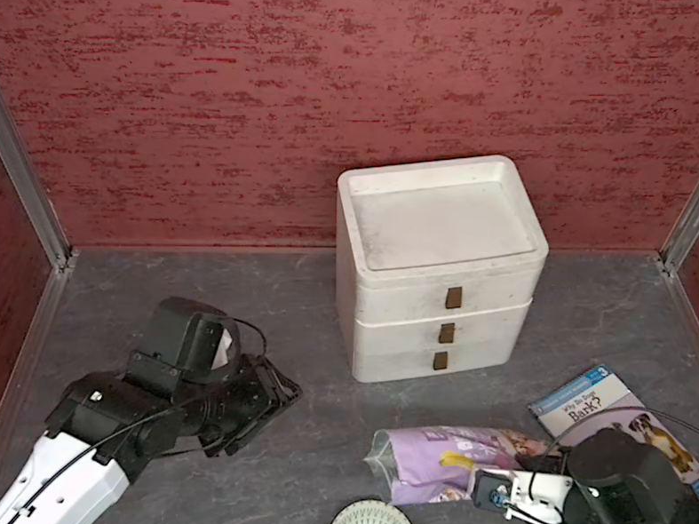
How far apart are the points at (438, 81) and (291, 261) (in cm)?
42.4
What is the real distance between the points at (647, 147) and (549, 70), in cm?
24.6
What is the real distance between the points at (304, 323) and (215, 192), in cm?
29.0
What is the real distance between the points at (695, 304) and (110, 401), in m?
1.112
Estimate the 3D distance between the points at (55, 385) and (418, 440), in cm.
65.7
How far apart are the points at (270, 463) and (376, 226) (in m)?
0.382
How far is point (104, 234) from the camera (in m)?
1.238
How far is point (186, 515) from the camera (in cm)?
90.6
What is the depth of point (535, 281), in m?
0.924
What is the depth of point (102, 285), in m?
1.176
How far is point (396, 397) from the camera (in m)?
1.024
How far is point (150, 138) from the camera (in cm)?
107.2
